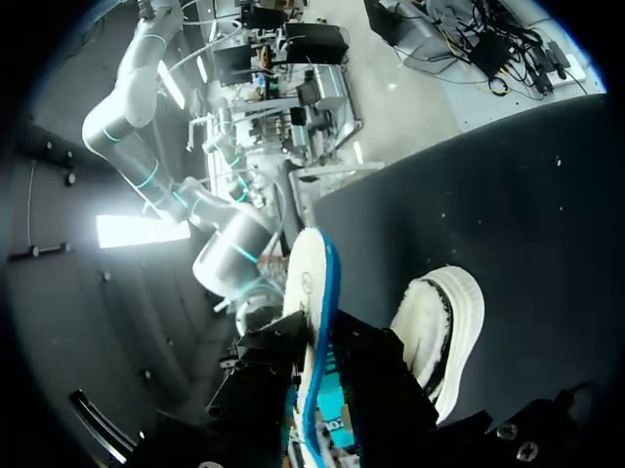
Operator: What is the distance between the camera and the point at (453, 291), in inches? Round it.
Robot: ~6 inches
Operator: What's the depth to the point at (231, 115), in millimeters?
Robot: ~1426 millimeters
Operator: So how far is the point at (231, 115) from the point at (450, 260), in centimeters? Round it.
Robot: ~188 centimeters
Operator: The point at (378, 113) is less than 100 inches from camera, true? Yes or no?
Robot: Yes
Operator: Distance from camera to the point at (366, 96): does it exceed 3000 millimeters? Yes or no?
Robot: No
